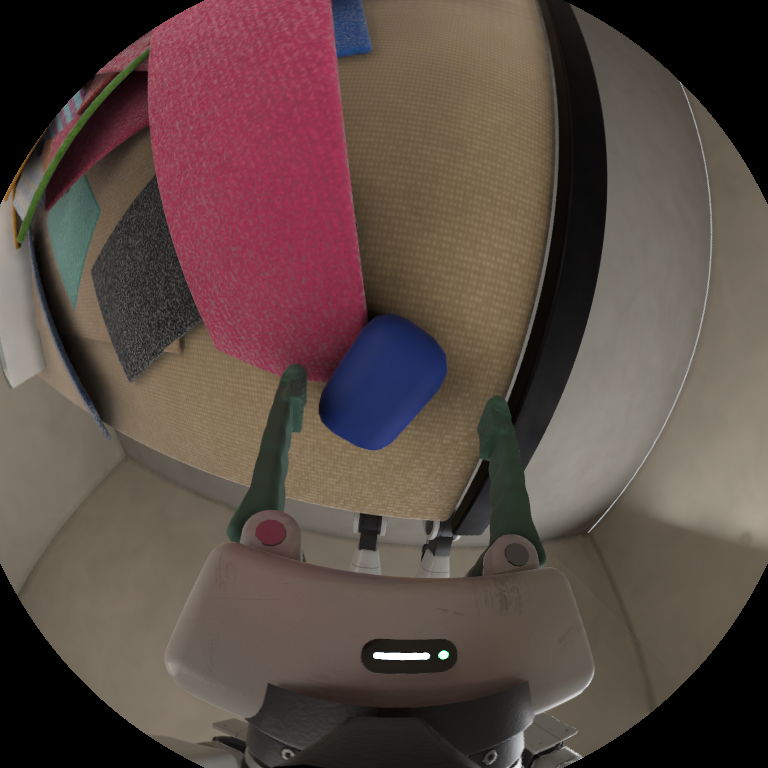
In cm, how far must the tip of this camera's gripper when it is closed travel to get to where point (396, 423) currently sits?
2.6

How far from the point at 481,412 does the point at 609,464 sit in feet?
5.893

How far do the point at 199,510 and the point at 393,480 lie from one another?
75.68 inches

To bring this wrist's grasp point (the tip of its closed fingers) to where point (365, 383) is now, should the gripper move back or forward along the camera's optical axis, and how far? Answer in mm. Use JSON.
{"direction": "back", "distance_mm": 34}

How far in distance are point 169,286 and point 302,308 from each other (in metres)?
0.142

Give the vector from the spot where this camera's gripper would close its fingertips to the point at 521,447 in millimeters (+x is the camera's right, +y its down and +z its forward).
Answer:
(110, 44, 18)

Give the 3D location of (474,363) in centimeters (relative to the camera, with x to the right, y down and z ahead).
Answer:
(6.9, -1.6, 18.5)

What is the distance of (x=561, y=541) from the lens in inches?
58.70

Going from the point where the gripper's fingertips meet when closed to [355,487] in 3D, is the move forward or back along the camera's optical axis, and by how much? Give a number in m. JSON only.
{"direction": "forward", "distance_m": 0.069}

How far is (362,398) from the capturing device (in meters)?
0.145

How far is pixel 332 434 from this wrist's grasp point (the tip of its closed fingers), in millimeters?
76

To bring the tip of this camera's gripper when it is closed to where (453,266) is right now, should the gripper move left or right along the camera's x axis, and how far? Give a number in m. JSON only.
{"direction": "right", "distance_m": 0.039}

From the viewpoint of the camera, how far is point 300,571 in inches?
1.74

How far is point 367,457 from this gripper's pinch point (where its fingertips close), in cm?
8.0

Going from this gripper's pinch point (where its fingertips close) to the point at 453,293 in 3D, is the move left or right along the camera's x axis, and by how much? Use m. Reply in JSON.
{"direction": "right", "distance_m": 0.039}

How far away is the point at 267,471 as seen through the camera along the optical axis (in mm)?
84

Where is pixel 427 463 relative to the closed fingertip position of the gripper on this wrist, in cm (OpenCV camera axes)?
(3.2, 6.3, 5.1)

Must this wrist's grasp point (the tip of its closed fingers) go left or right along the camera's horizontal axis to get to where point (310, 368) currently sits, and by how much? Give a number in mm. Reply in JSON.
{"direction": "left", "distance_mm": 63}

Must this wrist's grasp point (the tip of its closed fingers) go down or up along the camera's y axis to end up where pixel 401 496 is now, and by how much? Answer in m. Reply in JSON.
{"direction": "down", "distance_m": 0.106}

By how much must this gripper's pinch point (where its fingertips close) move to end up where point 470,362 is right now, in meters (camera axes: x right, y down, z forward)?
(0.057, -0.027, 0.008)
